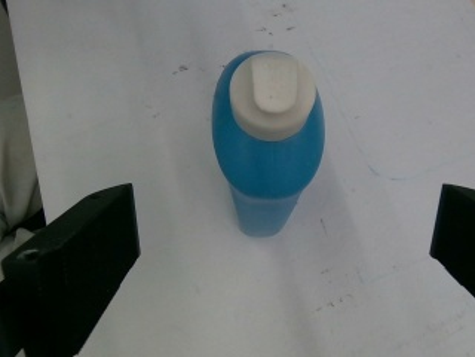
(1) Looking at the picture, what's the actual width of the white cap?
Solution: 0.031 m.
